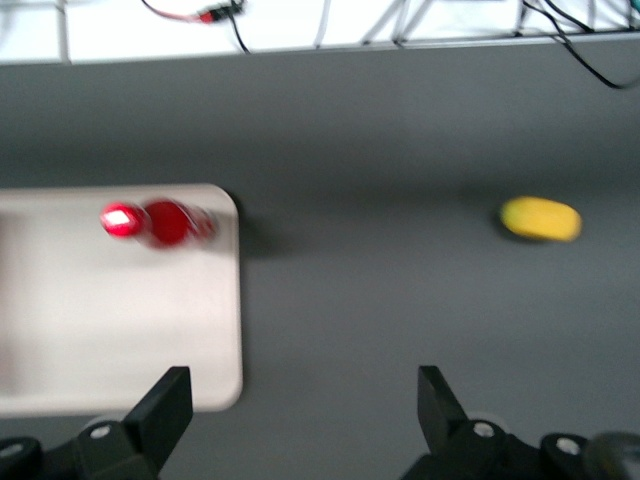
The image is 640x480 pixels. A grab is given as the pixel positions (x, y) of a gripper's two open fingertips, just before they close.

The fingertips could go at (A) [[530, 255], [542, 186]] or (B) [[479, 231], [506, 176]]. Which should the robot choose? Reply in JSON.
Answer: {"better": "A", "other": "misses"}

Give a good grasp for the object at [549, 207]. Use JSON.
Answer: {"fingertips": [[529, 246], [538, 194]]}

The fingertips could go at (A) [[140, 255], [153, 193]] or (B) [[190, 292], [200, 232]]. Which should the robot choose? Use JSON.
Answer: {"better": "A", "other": "misses"}

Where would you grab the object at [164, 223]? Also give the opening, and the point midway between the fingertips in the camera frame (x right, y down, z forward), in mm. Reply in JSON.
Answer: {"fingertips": [[143, 254], [153, 194]], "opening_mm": 50, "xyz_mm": [-147, -13, 320]}

